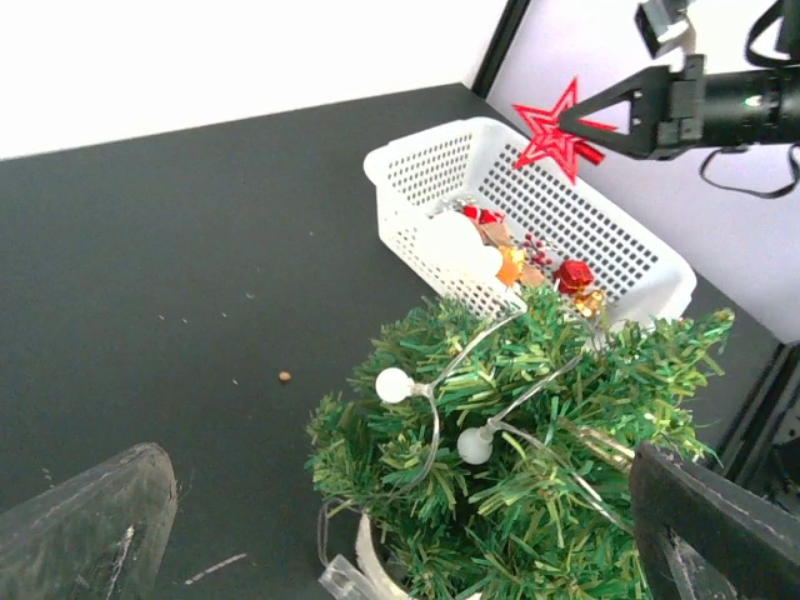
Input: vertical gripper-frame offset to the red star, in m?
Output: up by 0.011 metres
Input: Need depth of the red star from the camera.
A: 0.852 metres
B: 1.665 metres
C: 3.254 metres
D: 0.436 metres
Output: D
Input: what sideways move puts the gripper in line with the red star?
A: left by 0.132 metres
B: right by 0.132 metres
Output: B
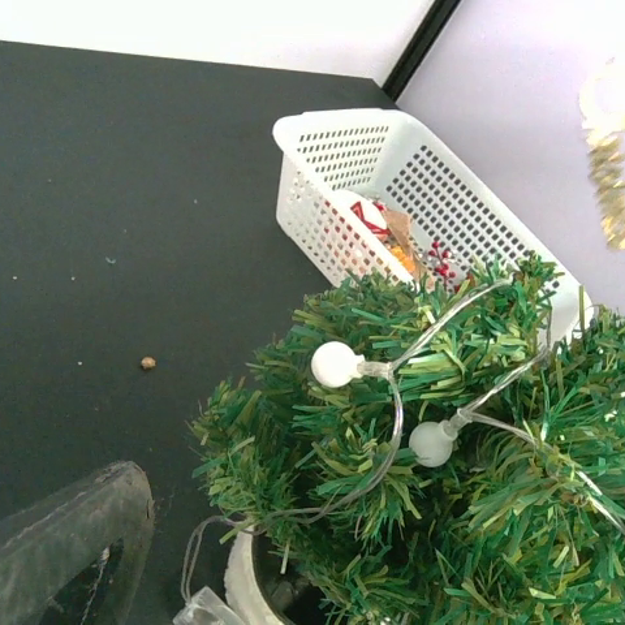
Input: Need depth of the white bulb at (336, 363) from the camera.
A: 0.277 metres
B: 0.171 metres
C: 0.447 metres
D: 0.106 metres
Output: B
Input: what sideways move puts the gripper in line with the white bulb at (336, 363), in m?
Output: left by 0.019 metres
